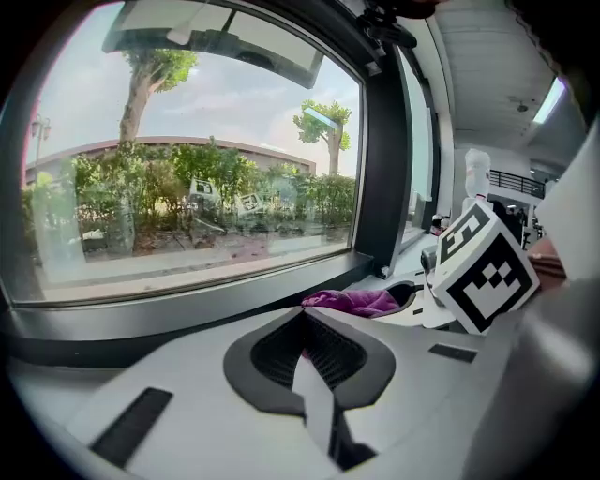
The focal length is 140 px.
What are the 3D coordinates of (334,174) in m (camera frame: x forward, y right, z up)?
(0.331, 0.081, 0.159)

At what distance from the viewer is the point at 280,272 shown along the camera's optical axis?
26.1cm

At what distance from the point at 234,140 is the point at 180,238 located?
0.566ft

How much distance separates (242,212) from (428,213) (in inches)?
77.71

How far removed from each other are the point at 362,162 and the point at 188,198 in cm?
42.6

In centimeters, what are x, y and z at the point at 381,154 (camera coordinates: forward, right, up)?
(32.3, 21.5, 23.0)

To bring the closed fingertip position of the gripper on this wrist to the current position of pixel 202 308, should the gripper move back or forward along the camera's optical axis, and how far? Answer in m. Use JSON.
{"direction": "forward", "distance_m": 0.035}

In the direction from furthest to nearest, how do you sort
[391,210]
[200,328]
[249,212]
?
1. [391,210]
2. [249,212]
3. [200,328]

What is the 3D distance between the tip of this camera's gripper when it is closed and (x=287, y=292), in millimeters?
103

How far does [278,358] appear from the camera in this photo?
72 millimetres

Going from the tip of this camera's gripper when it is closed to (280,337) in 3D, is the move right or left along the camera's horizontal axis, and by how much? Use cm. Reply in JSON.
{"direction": "left", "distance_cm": 2.1}

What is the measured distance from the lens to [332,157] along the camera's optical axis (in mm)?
314

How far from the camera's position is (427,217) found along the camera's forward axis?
1359 mm

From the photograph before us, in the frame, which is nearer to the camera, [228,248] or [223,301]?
[223,301]

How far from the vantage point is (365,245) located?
15.57 inches

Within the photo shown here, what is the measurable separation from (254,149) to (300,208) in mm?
143

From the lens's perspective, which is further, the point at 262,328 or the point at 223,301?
the point at 223,301

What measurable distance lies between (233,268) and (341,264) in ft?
0.75

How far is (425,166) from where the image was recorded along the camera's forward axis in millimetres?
1066

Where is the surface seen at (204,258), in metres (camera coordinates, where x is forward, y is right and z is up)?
(0.199, -0.154, -0.031)

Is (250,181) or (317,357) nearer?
(317,357)

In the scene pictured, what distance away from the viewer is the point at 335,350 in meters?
0.07

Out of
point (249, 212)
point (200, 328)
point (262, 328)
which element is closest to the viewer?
point (262, 328)

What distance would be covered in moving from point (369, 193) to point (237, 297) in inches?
15.67

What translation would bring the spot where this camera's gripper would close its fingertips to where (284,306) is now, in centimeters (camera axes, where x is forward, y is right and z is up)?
(8.4, -3.3, -4.5)

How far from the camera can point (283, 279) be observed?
0.775 feet

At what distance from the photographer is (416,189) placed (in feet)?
2.98
